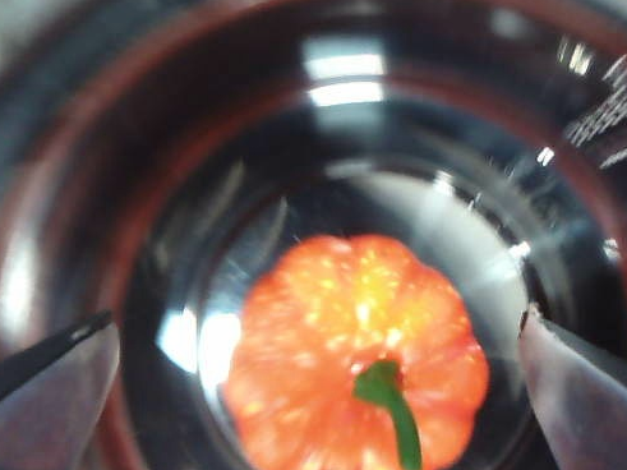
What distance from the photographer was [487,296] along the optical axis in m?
0.236

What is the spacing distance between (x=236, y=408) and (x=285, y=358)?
0.76 inches

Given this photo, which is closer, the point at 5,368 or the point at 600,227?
the point at 5,368

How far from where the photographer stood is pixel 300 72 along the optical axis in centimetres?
20.1

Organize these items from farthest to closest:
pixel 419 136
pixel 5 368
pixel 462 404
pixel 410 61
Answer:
pixel 419 136 > pixel 410 61 > pixel 462 404 > pixel 5 368

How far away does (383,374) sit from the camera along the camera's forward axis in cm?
15.0

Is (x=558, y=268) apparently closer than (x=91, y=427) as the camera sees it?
No

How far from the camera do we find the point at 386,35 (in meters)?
0.187

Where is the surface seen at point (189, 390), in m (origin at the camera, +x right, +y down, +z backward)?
(-0.045, 0.057, -0.214)

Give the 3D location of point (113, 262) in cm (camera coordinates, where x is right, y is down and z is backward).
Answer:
(-6.6, 0.9, -19.1)

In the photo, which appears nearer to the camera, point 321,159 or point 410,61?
point 410,61

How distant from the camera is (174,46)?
173 millimetres

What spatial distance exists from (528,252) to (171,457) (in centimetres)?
15.5

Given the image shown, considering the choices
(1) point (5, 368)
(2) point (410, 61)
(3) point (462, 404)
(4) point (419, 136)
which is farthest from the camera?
(4) point (419, 136)

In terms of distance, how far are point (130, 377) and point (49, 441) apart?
0.323ft

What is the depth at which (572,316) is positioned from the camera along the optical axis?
217 mm

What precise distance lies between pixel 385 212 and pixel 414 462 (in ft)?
0.383

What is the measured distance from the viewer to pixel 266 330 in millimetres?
159

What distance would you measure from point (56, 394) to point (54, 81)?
10.5 centimetres

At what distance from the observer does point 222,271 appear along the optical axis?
0.223 metres

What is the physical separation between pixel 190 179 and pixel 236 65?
4.5 centimetres

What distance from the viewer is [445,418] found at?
0.508ft

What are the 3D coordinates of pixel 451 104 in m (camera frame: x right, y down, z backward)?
(0.050, -0.048, -0.208)
